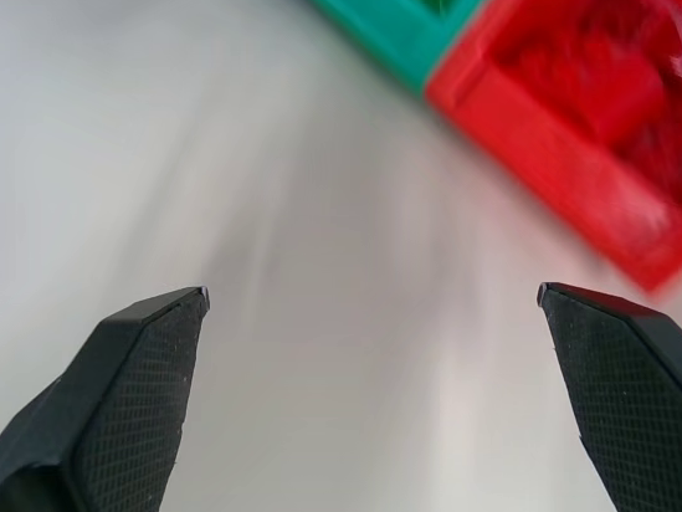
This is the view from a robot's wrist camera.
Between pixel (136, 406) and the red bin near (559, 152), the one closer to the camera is pixel (136, 406).
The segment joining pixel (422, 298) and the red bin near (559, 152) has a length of 8 cm.
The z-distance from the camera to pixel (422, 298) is 20 cm.
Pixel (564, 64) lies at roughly 19 cm from the camera.
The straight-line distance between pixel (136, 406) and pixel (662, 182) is 19 cm.
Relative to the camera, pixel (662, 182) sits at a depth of 18 cm.
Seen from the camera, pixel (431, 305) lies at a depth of 20 cm.
